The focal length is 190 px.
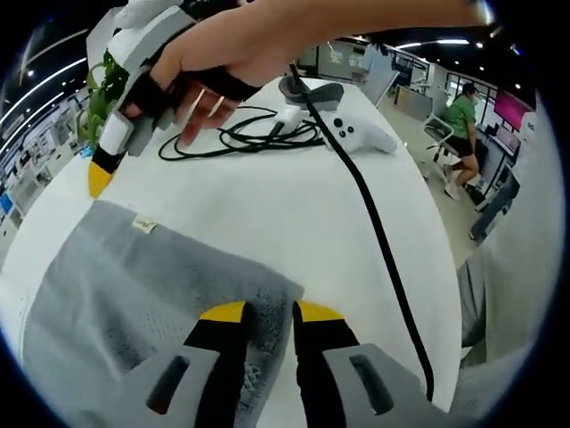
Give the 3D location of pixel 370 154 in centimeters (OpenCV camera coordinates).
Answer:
(15.2, -10.4, 27.4)

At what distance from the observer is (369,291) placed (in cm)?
13.0

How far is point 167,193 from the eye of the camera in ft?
0.689

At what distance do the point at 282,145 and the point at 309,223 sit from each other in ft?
0.484

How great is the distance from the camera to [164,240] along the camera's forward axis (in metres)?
0.162

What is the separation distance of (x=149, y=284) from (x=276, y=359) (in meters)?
0.121

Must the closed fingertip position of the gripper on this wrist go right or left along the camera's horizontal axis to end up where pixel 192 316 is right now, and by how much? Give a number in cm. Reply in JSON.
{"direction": "left", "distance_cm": 6.1}

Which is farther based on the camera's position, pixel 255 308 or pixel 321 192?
pixel 321 192

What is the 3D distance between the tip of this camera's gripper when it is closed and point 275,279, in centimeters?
1.5

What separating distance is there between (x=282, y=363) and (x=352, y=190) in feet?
0.625

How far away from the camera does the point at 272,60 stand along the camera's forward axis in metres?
0.092

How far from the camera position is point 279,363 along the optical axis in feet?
0.316

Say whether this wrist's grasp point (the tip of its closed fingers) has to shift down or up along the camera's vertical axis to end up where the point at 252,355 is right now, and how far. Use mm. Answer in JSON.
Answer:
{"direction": "down", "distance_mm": 40}

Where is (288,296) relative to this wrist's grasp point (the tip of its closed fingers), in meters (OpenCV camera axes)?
(0.009, 0.007, 0.006)

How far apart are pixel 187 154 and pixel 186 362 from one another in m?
0.290

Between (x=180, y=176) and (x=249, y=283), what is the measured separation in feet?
0.600

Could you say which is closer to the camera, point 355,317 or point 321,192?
point 355,317

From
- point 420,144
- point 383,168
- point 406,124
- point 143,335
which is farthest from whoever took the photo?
point 406,124

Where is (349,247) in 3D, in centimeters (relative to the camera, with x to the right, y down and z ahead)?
(6.3, 2.7, 15.8)

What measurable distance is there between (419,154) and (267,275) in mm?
2778

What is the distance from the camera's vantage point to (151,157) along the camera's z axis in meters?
0.285

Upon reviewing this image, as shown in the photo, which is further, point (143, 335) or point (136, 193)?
point (136, 193)

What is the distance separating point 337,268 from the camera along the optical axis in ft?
0.475

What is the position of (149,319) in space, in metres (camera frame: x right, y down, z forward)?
(-0.104, 0.082, 0.108)

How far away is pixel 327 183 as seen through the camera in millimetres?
219

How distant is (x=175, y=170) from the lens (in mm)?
245

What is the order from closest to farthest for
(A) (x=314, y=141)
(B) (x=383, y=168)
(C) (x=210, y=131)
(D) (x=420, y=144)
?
1. (B) (x=383, y=168)
2. (A) (x=314, y=141)
3. (C) (x=210, y=131)
4. (D) (x=420, y=144)
